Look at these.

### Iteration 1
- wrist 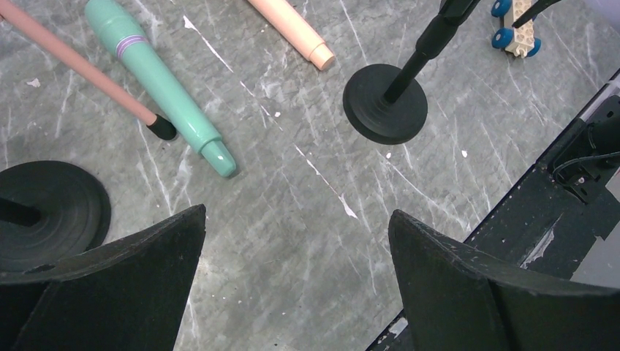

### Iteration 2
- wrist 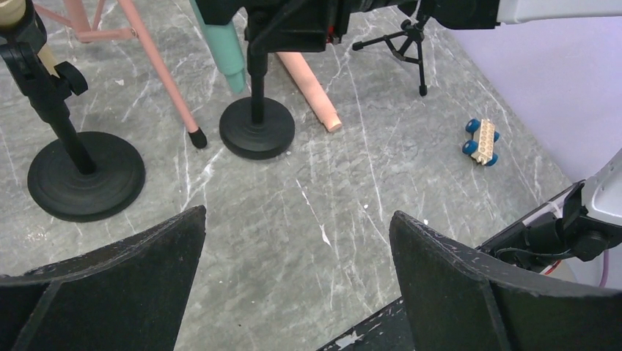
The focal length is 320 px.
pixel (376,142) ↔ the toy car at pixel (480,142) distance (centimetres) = 21.6
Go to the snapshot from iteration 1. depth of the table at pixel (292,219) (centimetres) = 34.0
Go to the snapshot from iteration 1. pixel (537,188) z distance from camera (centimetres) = 41.0
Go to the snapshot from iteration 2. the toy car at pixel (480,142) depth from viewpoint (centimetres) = 60.2
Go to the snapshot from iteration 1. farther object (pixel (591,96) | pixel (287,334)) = pixel (591,96)
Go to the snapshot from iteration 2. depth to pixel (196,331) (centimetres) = 33.7
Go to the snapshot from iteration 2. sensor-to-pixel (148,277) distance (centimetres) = 9.5
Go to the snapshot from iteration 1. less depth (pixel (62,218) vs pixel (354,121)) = pixel (62,218)
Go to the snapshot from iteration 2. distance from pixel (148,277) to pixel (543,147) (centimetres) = 88.5
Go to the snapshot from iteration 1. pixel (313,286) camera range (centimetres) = 32.3
